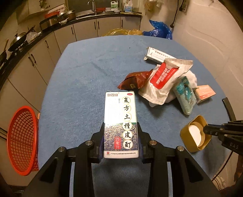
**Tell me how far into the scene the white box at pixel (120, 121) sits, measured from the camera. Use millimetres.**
Roughly 95 millimetres.

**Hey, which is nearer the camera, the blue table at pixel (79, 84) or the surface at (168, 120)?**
The surface at (168, 120).

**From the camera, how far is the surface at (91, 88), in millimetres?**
Roughly 213 millimetres.

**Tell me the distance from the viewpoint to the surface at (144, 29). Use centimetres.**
Roughly 110.8 centimetres.

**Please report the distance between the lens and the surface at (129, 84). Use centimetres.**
Roughly 19.4 centimetres.

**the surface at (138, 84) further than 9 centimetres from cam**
Yes.

